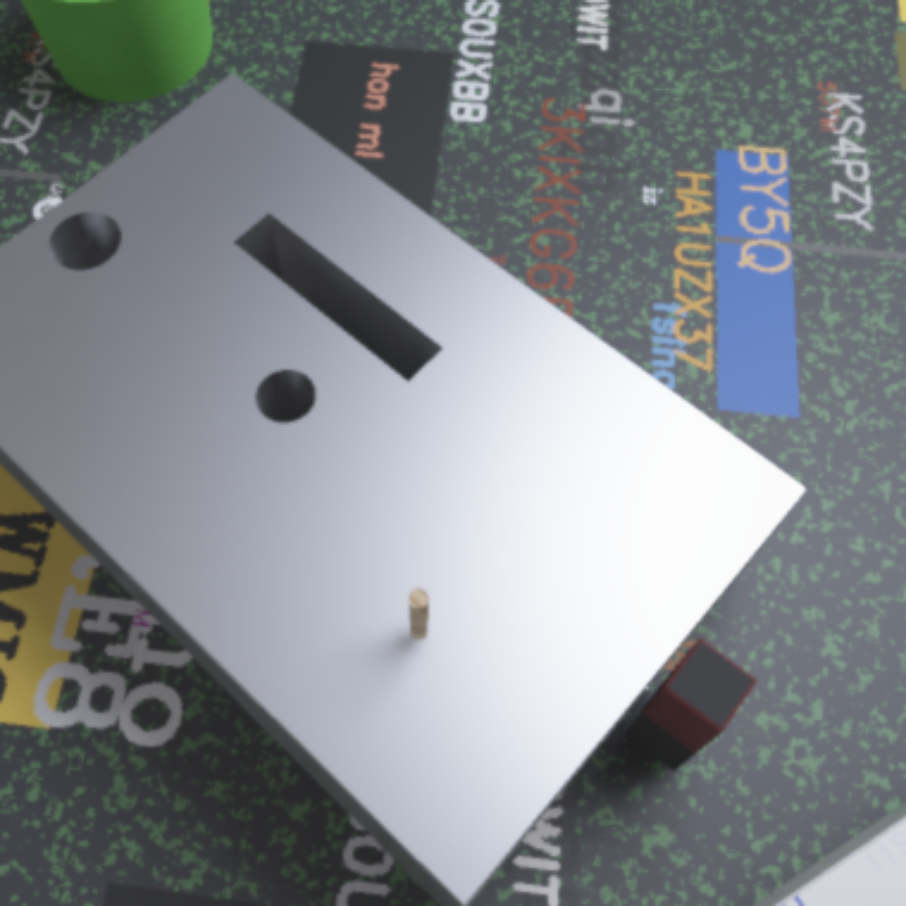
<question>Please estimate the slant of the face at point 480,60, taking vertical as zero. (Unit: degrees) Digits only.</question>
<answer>90</answer>
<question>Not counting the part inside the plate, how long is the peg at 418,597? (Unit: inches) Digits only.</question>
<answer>1.0</answer>
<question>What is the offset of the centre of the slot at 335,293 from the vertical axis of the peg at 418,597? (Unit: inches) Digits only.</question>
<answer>3.8</answer>
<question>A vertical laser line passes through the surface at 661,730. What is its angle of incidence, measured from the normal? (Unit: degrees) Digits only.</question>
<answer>90</answer>
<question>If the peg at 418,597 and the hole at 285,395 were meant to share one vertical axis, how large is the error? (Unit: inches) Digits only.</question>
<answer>2.8</answer>
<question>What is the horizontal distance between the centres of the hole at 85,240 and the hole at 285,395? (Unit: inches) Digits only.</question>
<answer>3.0</answer>
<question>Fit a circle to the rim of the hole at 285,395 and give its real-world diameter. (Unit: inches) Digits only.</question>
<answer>0.6</answer>
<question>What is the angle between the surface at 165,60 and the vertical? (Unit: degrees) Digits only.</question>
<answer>5</answer>
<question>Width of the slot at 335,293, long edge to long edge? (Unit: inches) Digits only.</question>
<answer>0.5</answer>
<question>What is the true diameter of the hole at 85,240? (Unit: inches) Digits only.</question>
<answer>0.8</answer>
